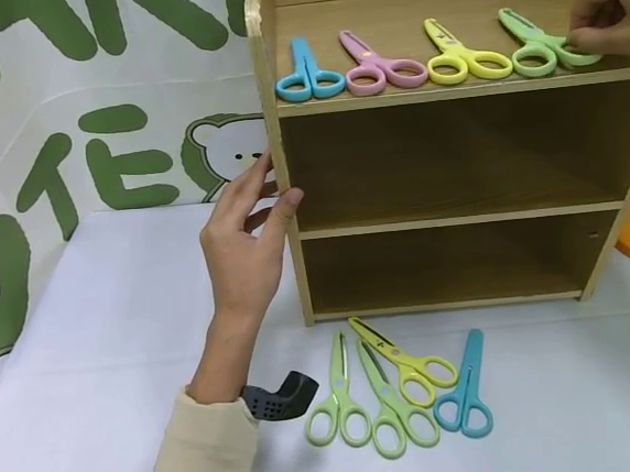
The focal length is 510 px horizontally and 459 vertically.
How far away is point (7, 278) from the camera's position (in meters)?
0.64

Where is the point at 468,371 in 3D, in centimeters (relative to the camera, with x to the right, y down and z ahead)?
(15.4, 15.0, 54.0)

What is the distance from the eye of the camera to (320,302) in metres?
0.67

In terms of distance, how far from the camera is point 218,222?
419mm

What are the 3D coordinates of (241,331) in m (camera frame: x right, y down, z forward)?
(-0.057, 0.081, 0.408)

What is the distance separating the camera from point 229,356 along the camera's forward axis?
40.4 centimetres

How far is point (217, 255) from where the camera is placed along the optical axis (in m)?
0.41

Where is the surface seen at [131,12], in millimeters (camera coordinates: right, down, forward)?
(-217, -291, 565)

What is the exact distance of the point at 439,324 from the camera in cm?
59.0

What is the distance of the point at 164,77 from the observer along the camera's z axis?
0.64 m

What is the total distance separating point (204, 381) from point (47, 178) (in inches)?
16.64

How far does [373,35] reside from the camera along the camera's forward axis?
44.5 cm

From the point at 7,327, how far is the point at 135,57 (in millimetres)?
401

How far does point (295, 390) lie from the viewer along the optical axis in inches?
16.47
